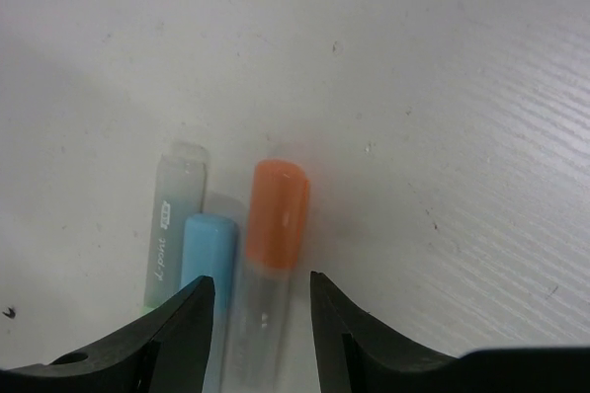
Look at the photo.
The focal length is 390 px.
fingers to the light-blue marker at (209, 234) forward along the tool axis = 27 mm.
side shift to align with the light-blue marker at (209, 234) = 24 mm left.
